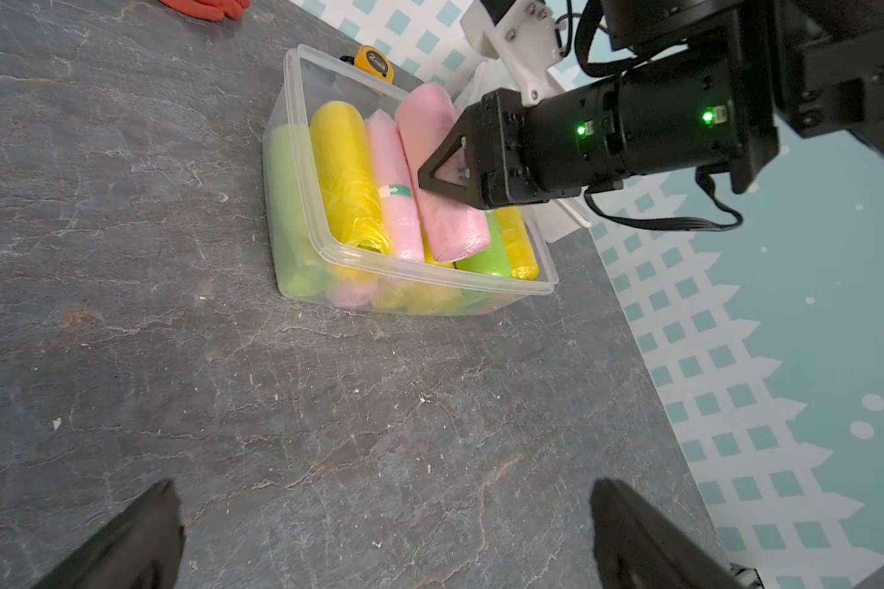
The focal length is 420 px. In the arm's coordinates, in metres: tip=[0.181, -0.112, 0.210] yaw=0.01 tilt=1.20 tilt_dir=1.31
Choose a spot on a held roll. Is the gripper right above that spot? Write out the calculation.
Held roll: at (423, 123)
Spot straight below the gripper: (172, 565)
Gap right in the image ≈ 0.090 m
Gap up in the image ≈ 0.292 m
Image right, in the arm's axes = (cos(yaw), sin(yaw)) = (cos(0.01), sin(0.01)) = (1.000, 0.010)
Image up, in the arm's axes = (-sin(yaw), cos(yaw)) = (-0.010, 1.000)
Move = gap right × image right + gap up × image up = 0.090 × (1.000, 0.010) + 0.292 × (-0.010, 1.000) = (0.087, 0.293) m
New position = tip + move = (0.181, -0.112) + (0.087, 0.293) = (0.268, 0.181) m
Length of the move = √(0.087² + 0.293²) = 0.306 m
Lined up (within 0.02 m)? 0.306 ≥ 0.02, so no
